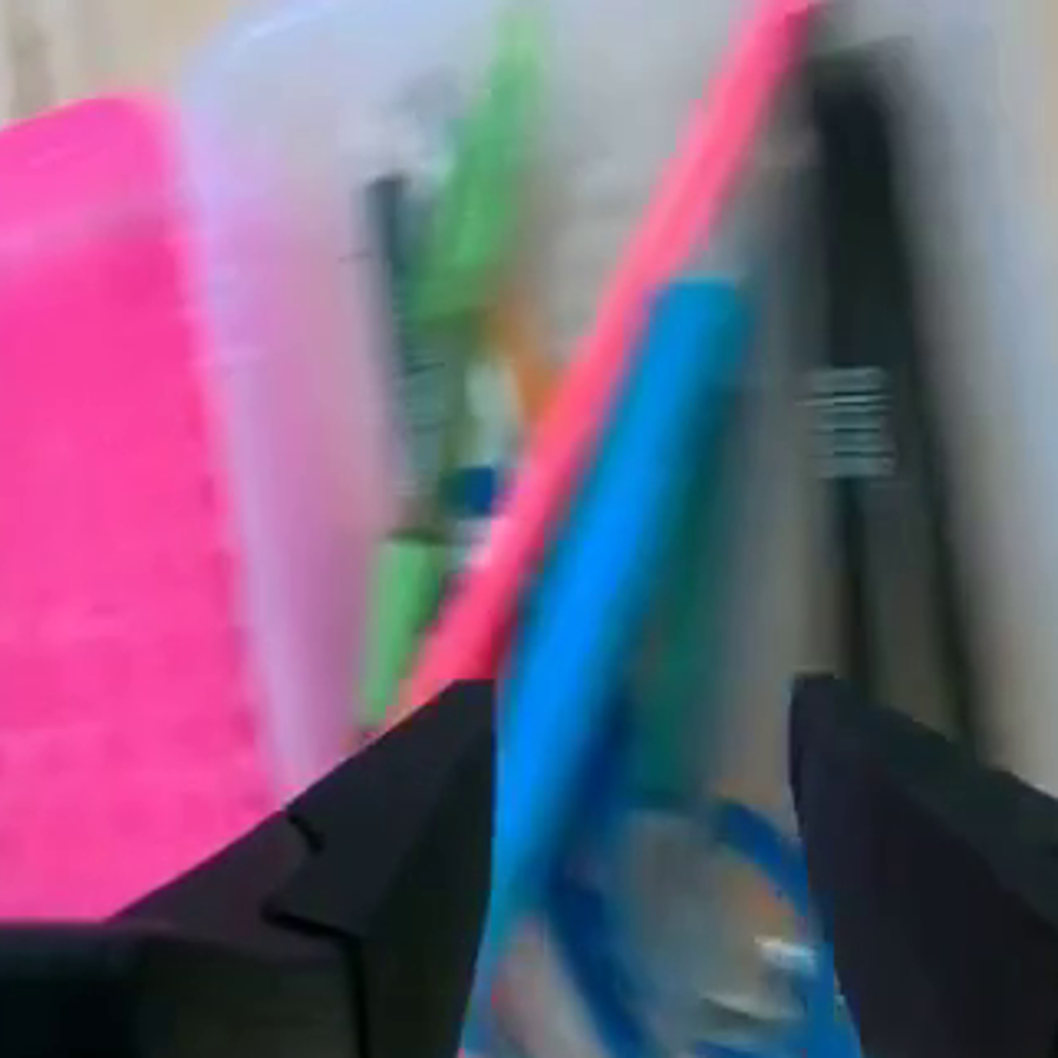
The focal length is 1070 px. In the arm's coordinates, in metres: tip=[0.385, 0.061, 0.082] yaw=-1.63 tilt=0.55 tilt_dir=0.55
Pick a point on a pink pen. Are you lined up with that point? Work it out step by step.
Pink pen: pixel (624, 304)
Spot straight below the gripper: (769, 696)
Error right in the image ~ -0.020 m
Error up in the image ~ 0.067 m
Image right, in the arm's axes = (cos(yaw), sin(yaw)) = (cos(-1.63), sin(-1.63)) = (-0.059, -0.998)
Image up, in the arm's axes = (-sin(yaw), cos(yaw)) = (0.998, -0.059)
Move = error right * image right + error up * image up = -0.020 * (-0.059, -0.998) + 0.067 * (0.998, -0.059) = (0.068, 0.016) m
New position = tip + move = (0.385, 0.061) + (0.068, 0.016) = (0.453, 0.077) m
Length of the move = sqrt(0.068**2 + 0.016**2) = 0.070 m
Lined up (within 0.02 m)? 0.070 >= 0.02, so no
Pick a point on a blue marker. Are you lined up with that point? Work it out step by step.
Blue marker: pixel (611, 601)
Spot straight below the gripper: (769, 696)
Error right in the image ~ -0.022 m
Error up in the image ~ 0.017 m
Image right, in the arm's axes = (cos(yaw), sin(yaw)) = (cos(-1.63), sin(-1.63)) = (-0.059, -0.998)
Image up, in the arm's axes = (-sin(yaw), cos(yaw)) = (0.998, -0.059)
Move = error right * image right + error up * image up = -0.022 * (-0.059, -0.998) + 0.017 * (0.998, -0.059) = (0.018, 0.021) m
New position = tip + move = (0.385, 0.061) + (0.018, 0.021) = (0.403, 0.082) m
Length of the move = sqrt(0.018**2 + 0.021**2) = 0.028 m
Lined up (within 0.02 m)? 0.028 >= 0.02, so no
